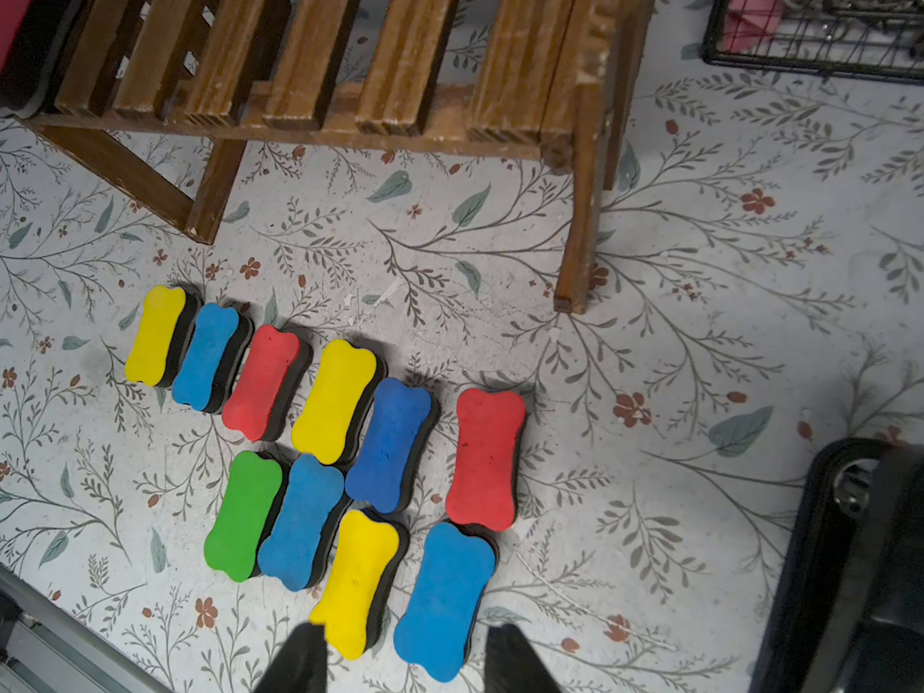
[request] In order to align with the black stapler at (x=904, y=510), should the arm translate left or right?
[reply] Right
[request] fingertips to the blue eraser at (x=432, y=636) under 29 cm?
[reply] Yes
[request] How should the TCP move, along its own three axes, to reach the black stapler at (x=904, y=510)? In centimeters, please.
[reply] 17.7 cm right, then 2.4 cm down, then 6.9 cm forward
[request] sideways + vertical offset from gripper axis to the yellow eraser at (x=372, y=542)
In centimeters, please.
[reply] 2.2 cm left, then 10.7 cm down
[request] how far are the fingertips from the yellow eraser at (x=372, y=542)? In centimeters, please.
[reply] About 17.6 cm
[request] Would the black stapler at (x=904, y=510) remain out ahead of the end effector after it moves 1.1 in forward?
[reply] Yes
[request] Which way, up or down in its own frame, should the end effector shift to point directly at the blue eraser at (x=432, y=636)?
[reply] Down
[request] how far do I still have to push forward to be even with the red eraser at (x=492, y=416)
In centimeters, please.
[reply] About 16.2 cm
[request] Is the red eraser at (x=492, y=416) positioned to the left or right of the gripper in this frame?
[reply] Right
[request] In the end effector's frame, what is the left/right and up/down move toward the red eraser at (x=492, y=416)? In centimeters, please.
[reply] 4.5 cm right, then 4.3 cm down
